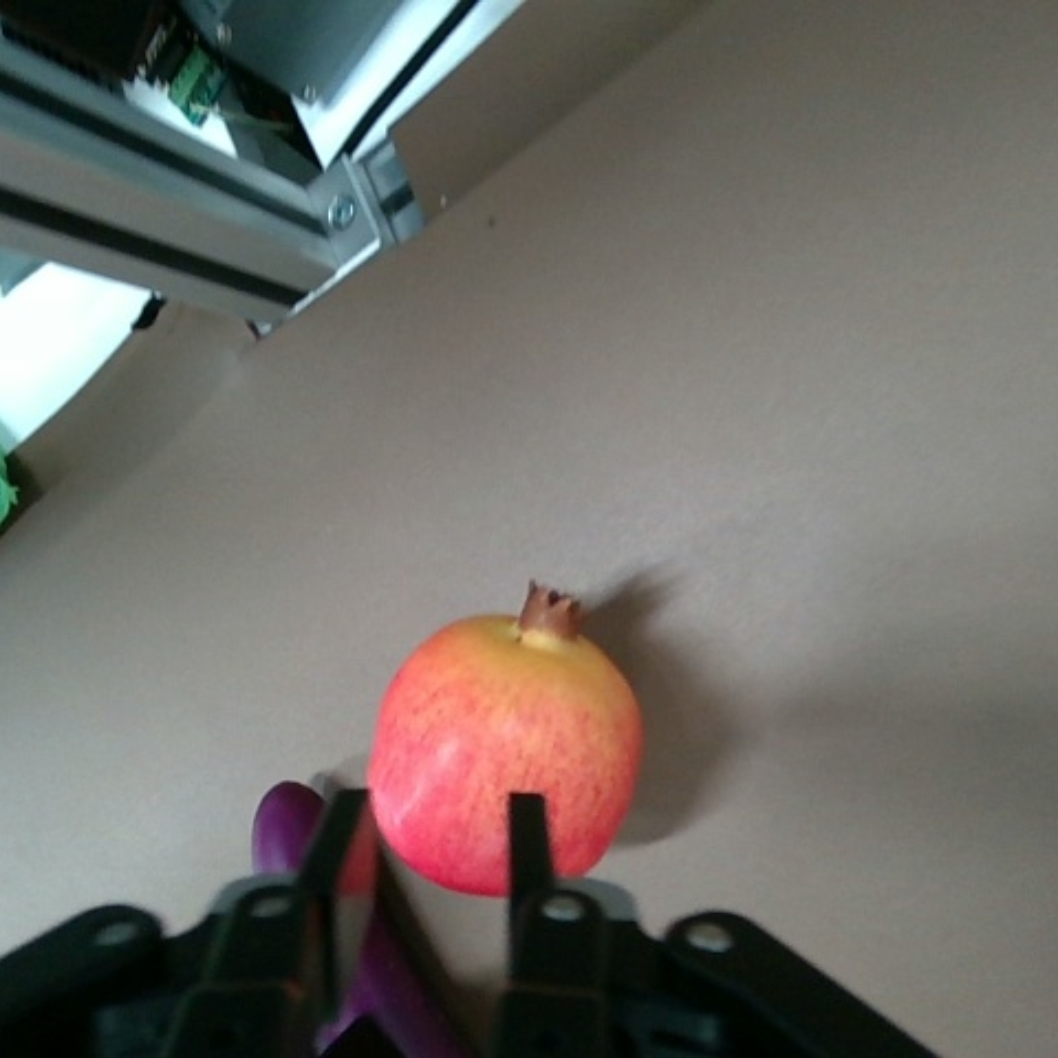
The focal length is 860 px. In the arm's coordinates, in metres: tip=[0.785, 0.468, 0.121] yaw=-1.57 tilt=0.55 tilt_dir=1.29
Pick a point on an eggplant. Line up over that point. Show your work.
Eggplant: pixel (391, 992)
Spot straight below the gripper: (551, 783)
Offset right in the image ≈ -0.079 m
Offset up in the image ≈ -0.087 m
Image right, in the arm's axes = (cos(yaw), sin(yaw)) = (cos(-1.57), sin(-1.57)) = (0.001, -1.000)
Image up, in the arm's axes = (-sin(yaw), cos(yaw)) = (1.000, 0.001)
Move = offset right × image right + offset up × image up = -0.079 × (0.001, -1.000) + (-0.087) × (1.000, 0.001) = (-0.087, 0.079) m
Goal = tip + move = (0.785, 0.468) + (-0.087, 0.079) = (0.698, 0.547) m
Length of the move = √((-0.087)² + 0.079²) = 0.118 m
Lined up to begin with (within 0.02 m)? 0.118 ≥ 0.02, so no
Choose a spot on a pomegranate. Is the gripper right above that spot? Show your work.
Pomegranate: pixel (503, 706)
Spot straight below the gripper: (551, 783)
Offset right in the image ≈ -0.011 m
Offset up in the image ≈ 0.018 m
Image right, in the arm's axes = (cos(yaw), sin(yaw)) = (cos(-1.57), sin(-1.57)) = (0.001, -1.000)
Image up, in the arm's axes = (-sin(yaw), cos(yaw)) = (1.000, 0.001)
Move = offset right × image right + offset up × image up = -0.011 × (0.001, -1.000) + 0.018 × (1.000, 0.001) = (0.018, 0.011) m
Goal = tip + move = (0.785, 0.468) + (0.018, 0.011) = (0.803, 0.479) m
Length of the move = √(0.018² + 0.011²) = 0.021 m
Lined up (within 0.02 m)? 0.021 ≥ 0.02, so no
